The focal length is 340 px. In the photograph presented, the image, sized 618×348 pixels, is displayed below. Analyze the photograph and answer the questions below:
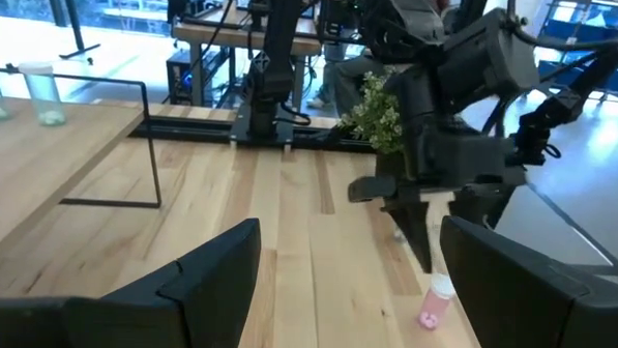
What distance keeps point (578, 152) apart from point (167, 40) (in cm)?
471.7

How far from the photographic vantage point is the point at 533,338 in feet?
0.214

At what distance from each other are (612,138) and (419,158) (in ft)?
15.871

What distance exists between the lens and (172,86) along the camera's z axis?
8.302 feet

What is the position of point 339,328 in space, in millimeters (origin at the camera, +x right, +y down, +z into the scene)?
(32, 163, 352)

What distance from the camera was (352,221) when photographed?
0.513m

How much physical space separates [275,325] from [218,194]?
0.251 m

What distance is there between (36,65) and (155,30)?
3897 mm

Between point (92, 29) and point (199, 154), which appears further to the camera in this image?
point (92, 29)

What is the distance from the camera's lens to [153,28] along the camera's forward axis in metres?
3.655

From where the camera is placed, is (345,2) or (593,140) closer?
(345,2)

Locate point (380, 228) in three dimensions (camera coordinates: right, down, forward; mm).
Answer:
(108, 82, 505)

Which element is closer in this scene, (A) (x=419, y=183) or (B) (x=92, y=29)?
(A) (x=419, y=183)

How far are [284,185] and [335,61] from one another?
176.1 centimetres

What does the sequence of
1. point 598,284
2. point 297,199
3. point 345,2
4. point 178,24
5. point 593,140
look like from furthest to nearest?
point 593,140, point 345,2, point 178,24, point 297,199, point 598,284

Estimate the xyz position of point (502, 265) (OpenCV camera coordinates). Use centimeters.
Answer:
(4.4, 2.1, 7.4)

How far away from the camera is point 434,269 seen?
12.99 inches

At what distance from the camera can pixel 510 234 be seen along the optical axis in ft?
6.463

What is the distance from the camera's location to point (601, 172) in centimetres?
287.6

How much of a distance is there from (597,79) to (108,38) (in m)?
4.536

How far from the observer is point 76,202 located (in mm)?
482

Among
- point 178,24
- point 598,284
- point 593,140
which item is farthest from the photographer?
point 593,140

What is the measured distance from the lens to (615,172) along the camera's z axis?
291.0cm
